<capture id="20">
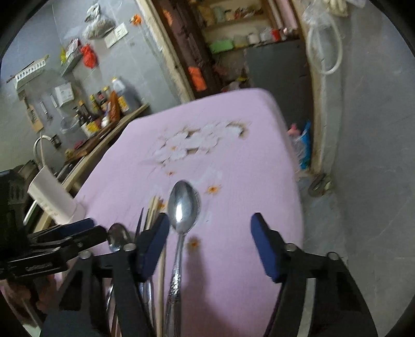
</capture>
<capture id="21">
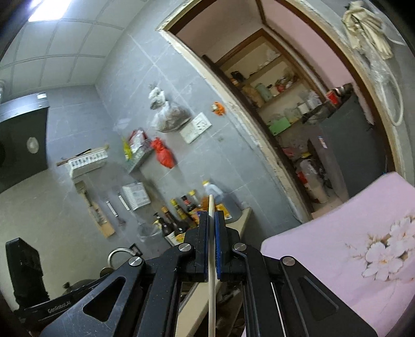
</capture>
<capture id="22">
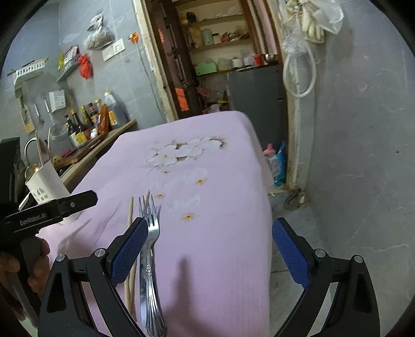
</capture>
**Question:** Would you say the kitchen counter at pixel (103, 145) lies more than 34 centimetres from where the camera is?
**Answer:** yes

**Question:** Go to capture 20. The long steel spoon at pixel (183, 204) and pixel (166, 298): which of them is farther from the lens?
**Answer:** the long steel spoon at pixel (183, 204)

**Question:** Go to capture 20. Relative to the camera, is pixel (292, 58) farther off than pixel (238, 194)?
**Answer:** yes

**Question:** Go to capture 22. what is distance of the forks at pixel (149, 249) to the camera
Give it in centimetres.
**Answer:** about 15.6 centimetres

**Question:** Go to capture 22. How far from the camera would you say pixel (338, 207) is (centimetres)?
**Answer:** about 55.2 centimetres

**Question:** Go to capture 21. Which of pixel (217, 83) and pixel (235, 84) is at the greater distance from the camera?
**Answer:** pixel (235, 84)

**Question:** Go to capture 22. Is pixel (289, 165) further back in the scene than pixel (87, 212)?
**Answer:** yes

